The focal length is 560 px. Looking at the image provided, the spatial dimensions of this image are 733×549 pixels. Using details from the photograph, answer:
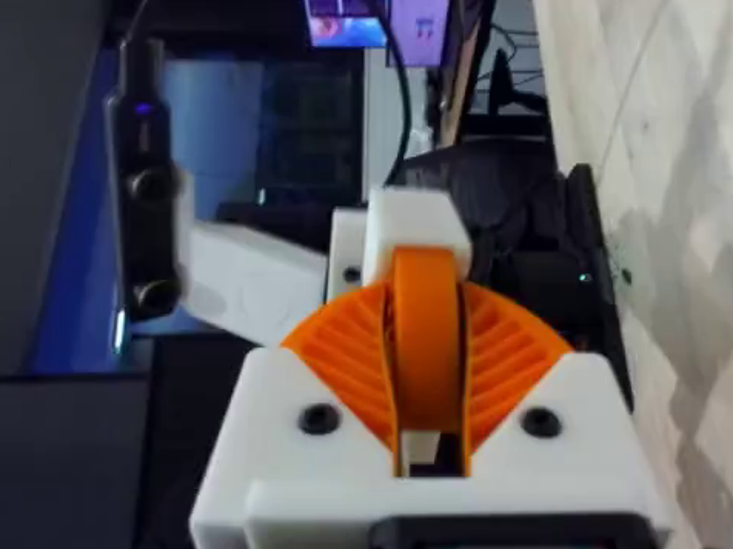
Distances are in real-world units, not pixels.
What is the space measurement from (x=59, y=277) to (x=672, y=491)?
2.548 m

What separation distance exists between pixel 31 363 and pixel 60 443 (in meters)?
0.759

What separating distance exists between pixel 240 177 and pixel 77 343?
1231 mm

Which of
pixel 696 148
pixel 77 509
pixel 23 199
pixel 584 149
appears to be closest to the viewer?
pixel 696 148

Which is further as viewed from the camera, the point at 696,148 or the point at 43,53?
the point at 43,53

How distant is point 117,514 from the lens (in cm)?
154.8

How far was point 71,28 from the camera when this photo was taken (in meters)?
2.551

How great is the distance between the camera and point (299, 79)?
323.5 cm

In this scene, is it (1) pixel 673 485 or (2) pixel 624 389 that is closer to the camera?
(1) pixel 673 485

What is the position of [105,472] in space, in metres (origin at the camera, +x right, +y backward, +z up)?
(-0.686, -1.577, -0.527)

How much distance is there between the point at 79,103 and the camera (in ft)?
8.143

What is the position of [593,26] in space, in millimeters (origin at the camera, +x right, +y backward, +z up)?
(179, -426, 196)

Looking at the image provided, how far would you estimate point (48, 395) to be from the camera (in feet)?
5.377

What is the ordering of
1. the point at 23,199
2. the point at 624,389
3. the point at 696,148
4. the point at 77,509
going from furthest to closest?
1. the point at 23,199
2. the point at 77,509
3. the point at 624,389
4. the point at 696,148

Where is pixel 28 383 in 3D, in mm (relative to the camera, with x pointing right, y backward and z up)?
(-921, -1650, -300)

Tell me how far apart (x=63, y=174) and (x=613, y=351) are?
7.975 ft

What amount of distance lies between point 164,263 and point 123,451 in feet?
4.796

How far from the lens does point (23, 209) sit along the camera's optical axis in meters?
2.200

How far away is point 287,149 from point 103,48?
0.978 m

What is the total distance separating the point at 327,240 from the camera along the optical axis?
0.322m

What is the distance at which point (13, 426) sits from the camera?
1.619m

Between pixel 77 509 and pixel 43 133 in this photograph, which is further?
pixel 43 133

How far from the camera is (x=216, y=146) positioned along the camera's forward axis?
10.547 feet
